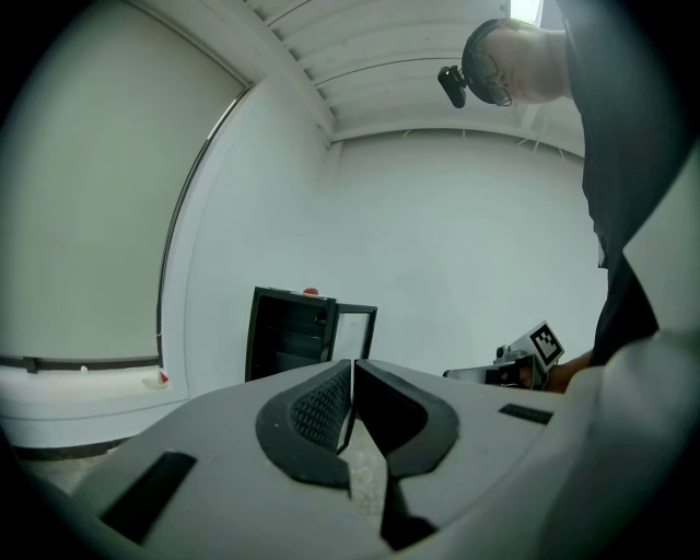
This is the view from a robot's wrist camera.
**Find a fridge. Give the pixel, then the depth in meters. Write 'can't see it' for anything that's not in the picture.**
x=288, y=335, 0.90 m

